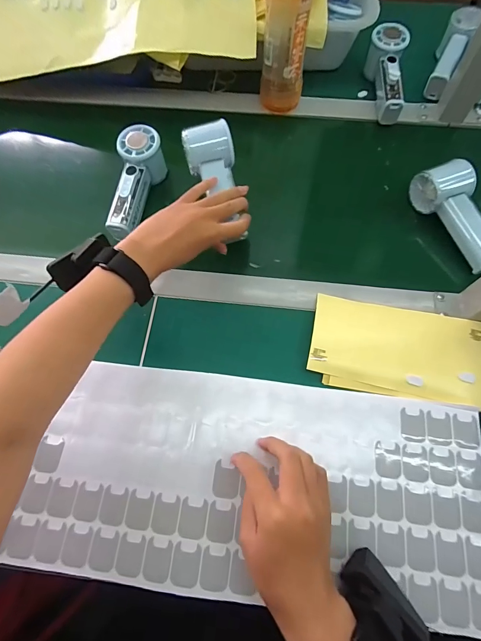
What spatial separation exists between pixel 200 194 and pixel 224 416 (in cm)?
26.6

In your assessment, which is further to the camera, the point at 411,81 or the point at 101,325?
the point at 411,81

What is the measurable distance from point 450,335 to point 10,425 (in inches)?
17.69

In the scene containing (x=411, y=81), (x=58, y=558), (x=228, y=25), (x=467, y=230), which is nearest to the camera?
(x=58, y=558)

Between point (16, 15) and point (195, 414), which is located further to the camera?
point (16, 15)

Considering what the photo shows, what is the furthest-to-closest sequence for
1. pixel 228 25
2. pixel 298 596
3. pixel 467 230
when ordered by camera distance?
pixel 228 25, pixel 467 230, pixel 298 596

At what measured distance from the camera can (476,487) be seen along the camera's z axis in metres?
0.330

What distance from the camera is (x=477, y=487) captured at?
1.086 ft

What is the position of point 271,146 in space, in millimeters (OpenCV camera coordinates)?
(58, -333, 644)

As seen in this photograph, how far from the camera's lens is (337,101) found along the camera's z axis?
0.551 m

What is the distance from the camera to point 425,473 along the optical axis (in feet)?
1.097

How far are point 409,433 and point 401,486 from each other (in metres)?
0.052

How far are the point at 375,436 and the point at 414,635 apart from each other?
0.153 metres

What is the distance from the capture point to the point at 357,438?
0.349 meters

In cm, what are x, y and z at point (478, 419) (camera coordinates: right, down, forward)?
(25.0, 10.4, 35.2)

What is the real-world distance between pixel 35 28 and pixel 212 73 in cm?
26.8

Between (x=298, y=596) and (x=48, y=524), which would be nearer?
(x=298, y=596)

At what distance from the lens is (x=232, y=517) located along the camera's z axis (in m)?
0.319

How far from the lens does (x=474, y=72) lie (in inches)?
18.10

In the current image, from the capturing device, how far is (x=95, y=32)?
18.93 inches

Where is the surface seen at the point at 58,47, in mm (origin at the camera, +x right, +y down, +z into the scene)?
(-264, -396, 488)

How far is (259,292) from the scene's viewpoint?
47.3cm

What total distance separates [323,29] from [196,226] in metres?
0.383
